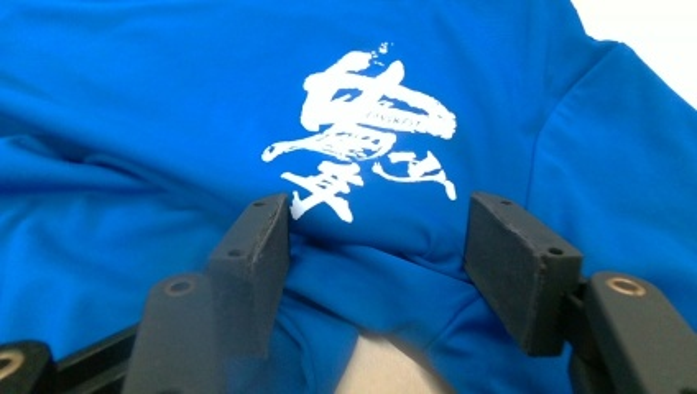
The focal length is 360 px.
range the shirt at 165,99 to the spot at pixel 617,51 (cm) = 17.2
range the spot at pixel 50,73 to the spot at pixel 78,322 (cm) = 11.1
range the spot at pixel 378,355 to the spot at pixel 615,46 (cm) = 14.6
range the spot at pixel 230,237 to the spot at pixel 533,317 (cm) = 6.3
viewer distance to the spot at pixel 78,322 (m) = 0.089
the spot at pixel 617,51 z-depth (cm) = 13.6
